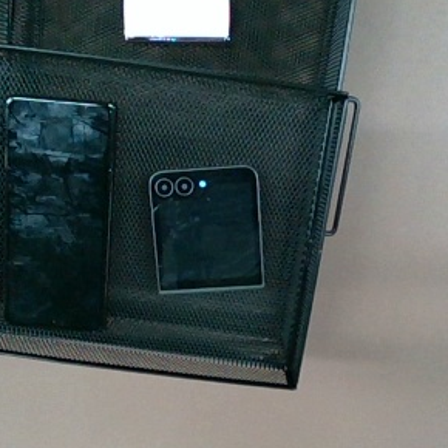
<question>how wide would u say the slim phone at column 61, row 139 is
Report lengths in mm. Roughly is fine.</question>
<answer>67</answer>
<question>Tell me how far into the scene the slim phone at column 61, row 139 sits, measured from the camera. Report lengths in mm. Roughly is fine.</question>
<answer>385</answer>
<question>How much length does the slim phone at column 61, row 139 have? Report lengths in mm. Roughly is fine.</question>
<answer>154</answer>
